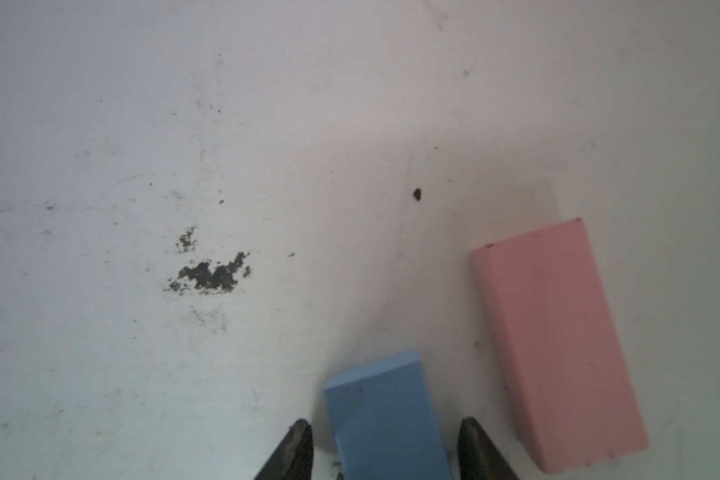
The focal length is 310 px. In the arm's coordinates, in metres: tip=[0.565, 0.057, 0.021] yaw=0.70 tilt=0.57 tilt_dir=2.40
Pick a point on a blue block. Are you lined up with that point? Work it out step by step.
Blue block: pixel (390, 440)
Spot straight below the gripper: (386, 435)
Error right in the picture ≈ 0.002 m
Error up in the picture ≈ 0.004 m
Picture right, in the arm's axes = (cos(yaw), sin(yaw)) = (cos(0.70), sin(0.70)) = (0.765, 0.644)
Picture up, in the arm's axes = (-sin(yaw), cos(yaw)) = (-0.644, 0.765)
Move = error right * picture right + error up * picture up = 0.002 * (0.765, 0.644) + 0.004 * (-0.644, 0.765) = (-0.001, 0.004) m
Goal = tip + move = (0.565, 0.057) + (-0.001, 0.004) = (0.564, 0.061) m
Length of the move = sqrt((-0.001)^2 + 0.004^2) = 0.004 m
Lined up (within 0.02 m)? 0.004 < 0.02, so yes
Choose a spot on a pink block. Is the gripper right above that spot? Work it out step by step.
Pink block: pixel (557, 341)
Spot straight below the gripper: (386, 435)
Error right in the picture ≈ 0.047 m
Error up in the picture ≈ 0.030 m
Picture right, in the arm's axes = (cos(yaw), sin(yaw)) = (cos(0.70), sin(0.70)) = (0.765, 0.644)
Picture up, in the arm's axes = (-sin(yaw), cos(yaw)) = (-0.644, 0.765)
Move = error right * picture right + error up * picture up = 0.047 * (0.765, 0.644) + 0.030 * (-0.644, 0.765) = (0.017, 0.053) m
Goal = tip + move = (0.565, 0.057) + (0.017, 0.053) = (0.582, 0.110) m
Length of the move = sqrt(0.017^2 + 0.053^2) = 0.056 m
Lined up (within 0.02 m)? 0.056 >= 0.02, so no
